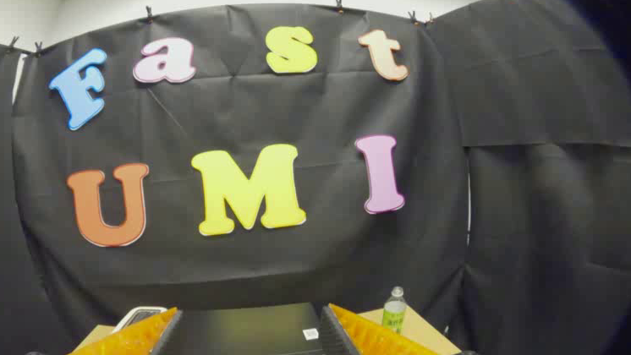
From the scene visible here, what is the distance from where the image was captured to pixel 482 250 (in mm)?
979

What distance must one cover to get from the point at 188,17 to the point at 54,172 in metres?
0.925

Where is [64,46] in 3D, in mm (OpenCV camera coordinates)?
(-1064, -778, 732)

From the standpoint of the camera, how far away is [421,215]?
1023 millimetres

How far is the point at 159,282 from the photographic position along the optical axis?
2.320ft

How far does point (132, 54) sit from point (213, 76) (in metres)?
0.382

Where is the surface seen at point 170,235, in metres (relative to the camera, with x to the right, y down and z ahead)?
(-0.447, 0.202, 0.757)

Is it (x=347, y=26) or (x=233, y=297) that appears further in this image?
(x=347, y=26)

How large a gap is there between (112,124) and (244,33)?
2.203 ft

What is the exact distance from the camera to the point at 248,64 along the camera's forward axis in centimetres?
96.6

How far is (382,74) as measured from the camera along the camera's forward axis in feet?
3.622

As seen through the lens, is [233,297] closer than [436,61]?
Yes

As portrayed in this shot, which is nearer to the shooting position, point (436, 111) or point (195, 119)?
point (195, 119)

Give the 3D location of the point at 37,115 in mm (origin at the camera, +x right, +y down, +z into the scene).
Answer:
(-1070, -357, 663)

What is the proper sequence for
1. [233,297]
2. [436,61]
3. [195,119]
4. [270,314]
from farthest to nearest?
1. [436,61]
2. [195,119]
3. [233,297]
4. [270,314]

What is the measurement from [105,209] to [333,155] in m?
0.809

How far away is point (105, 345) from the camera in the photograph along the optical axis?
2.58 inches

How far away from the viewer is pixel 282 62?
100.9 cm

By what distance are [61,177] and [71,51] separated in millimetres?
709

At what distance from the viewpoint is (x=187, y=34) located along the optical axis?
91.9cm

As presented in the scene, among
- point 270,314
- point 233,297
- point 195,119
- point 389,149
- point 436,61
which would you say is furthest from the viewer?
point 436,61

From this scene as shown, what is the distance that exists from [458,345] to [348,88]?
141.2 cm

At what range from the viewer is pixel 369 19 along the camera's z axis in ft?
3.860
